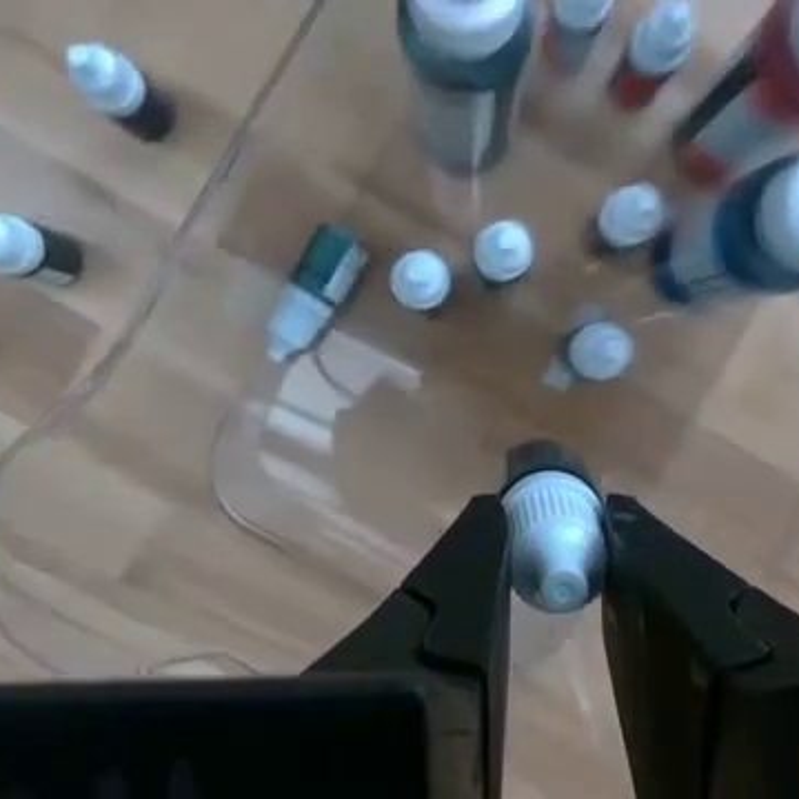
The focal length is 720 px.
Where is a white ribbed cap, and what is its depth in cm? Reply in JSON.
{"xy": [553, 502], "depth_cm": 10.0}
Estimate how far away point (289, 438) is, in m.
0.26
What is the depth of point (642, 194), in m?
0.21
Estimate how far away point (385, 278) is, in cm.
26.0
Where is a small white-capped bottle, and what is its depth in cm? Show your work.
Pixel: (504, 251)
Edge pixels: (475, 266), (531, 239)
Apparent span = √((531 − 475)² + (266 − 239)²) = 62 px
Actual span ≈ 1.9 cm
Depth = focal length × actual span / apparent span = 720 × 1.9 / 62 = 22.1 cm
